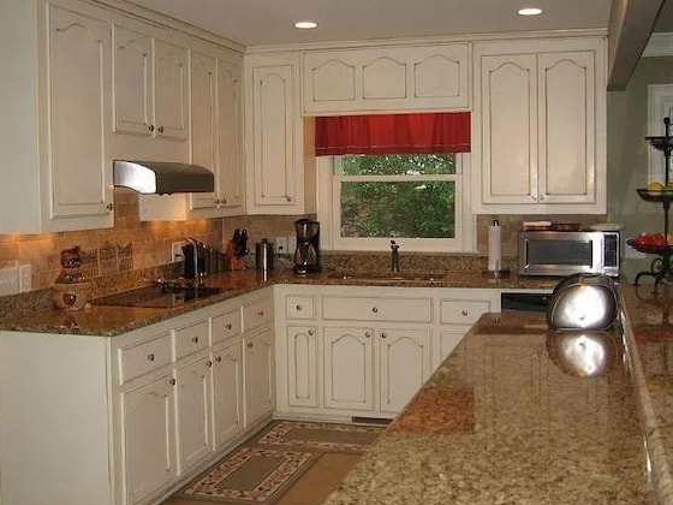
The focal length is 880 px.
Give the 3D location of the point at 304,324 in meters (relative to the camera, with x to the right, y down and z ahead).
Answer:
(-0.19, 0.44, 5.37)

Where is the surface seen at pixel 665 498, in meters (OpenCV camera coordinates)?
(0.49, 0.37, 1.32)

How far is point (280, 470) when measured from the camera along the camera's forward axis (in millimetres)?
4524

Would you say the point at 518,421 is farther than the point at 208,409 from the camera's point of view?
No

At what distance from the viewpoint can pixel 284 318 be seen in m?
5.39

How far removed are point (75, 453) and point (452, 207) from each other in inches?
124

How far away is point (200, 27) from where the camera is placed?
15.9 feet

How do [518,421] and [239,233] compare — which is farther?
[239,233]

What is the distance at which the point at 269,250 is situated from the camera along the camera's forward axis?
5742 mm

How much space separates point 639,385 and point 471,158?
11.3 ft

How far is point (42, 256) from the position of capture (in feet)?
13.5

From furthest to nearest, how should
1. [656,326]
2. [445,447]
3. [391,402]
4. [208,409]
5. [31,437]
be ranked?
[391,402] > [208,409] > [31,437] > [656,326] > [445,447]

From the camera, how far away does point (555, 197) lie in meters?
5.27

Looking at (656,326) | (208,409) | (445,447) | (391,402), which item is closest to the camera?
(445,447)

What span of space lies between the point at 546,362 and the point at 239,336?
93.7 inches

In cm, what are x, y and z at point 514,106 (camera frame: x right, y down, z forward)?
(107, -87, 527)

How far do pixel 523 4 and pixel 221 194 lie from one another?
2065 mm

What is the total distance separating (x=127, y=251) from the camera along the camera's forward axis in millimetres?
4798

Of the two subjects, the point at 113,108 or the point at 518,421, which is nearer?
the point at 518,421

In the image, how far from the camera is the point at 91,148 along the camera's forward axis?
3.95 m

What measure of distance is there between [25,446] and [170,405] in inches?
25.7

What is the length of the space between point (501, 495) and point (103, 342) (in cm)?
226

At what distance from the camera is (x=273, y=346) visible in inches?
212
